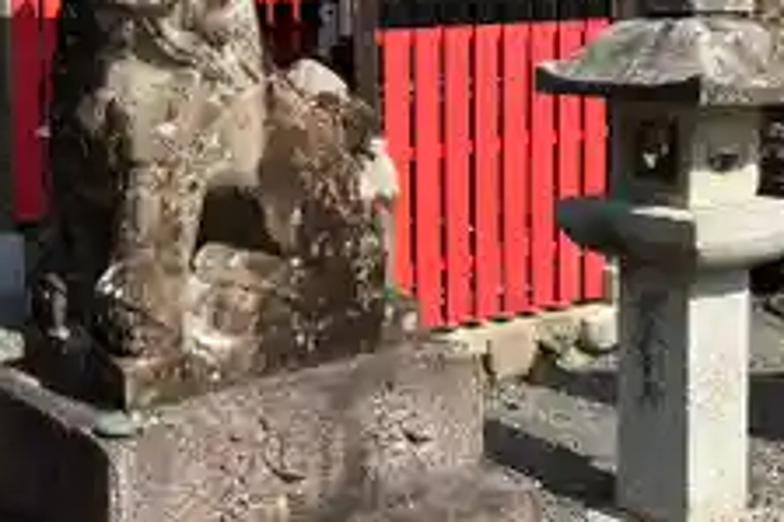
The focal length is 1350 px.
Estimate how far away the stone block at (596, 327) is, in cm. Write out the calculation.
Edges: (598, 305), (598, 356)
Actual size ≈ 27.9 cm
Apparent size = 356 - 305 = 51 px
Depth = focal length * actual size / apparent size = 1350 * 27.9 / 51 = 738.5 cm
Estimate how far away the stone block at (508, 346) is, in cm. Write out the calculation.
Edges: (512, 319), (512, 380)
Actual size ≈ 31.2 cm
Apparent size = 380 - 319 = 61 px
Depth = focal length * actual size / apparent size = 1350 * 31.2 / 61 = 690.5 cm
